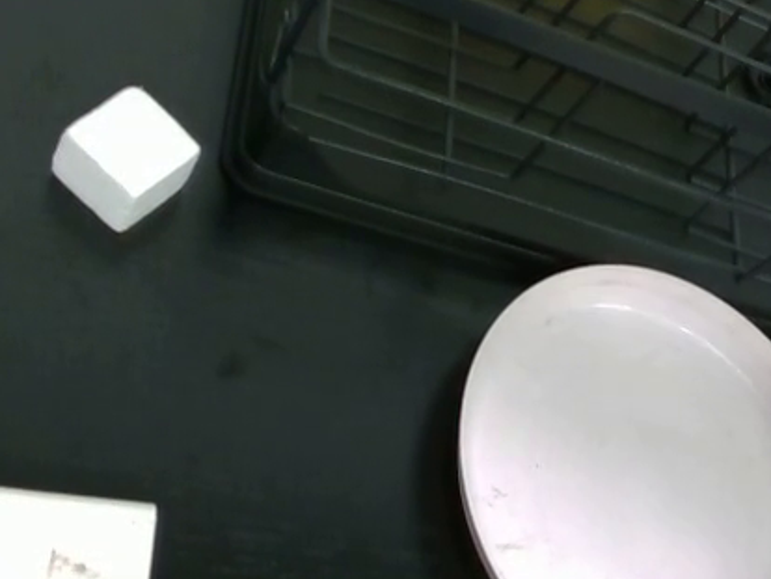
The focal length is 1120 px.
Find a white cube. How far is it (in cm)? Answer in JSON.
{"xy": [125, 157], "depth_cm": 41.3}
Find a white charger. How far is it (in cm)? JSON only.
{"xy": [51, 578], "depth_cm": 33.9}
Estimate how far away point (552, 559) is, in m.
0.45
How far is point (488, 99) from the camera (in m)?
0.53
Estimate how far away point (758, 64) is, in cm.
62.5
